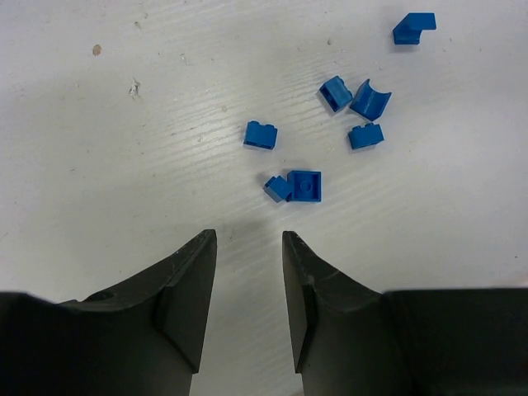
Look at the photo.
How far off are the gripper fingertips from the small blue lego at (x=334, y=91)? Measure in centimeters. Digits only. 9.0
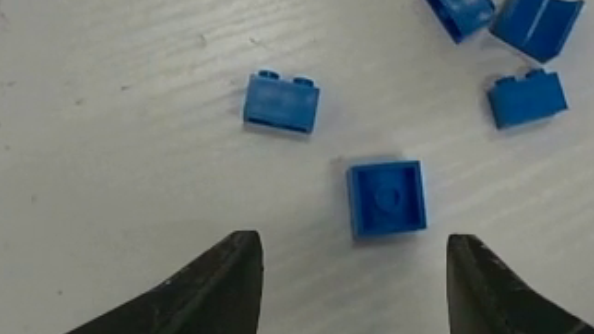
How far off are the gripper fingertips from the blue brick at (x=384, y=192)? Measure in centimeters. Digits only. 2.0
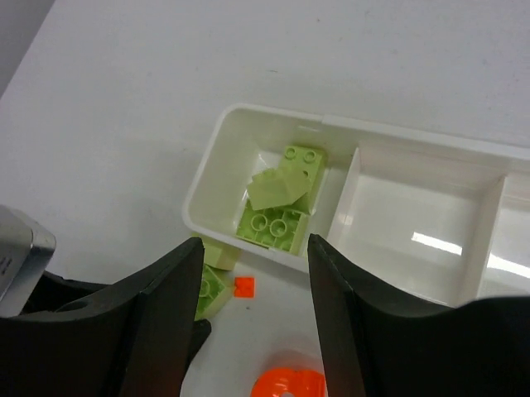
How far off are the gripper fingertips from the small orange square at (x=243, y=283)? Measure in centimeters. Digits only. 12.3
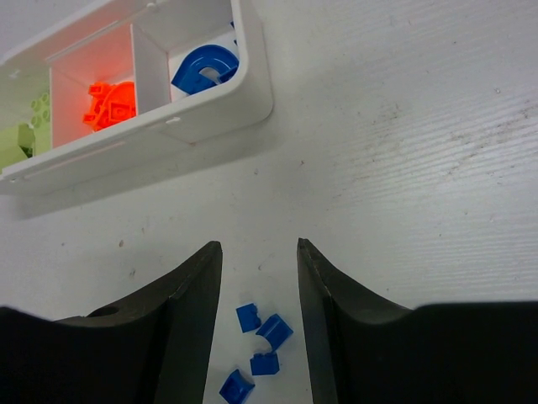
How far off are the gripper fingertips from the white three-compartment tray at (x=116, y=41)? Measure in centimeters. Digits only. 20.0
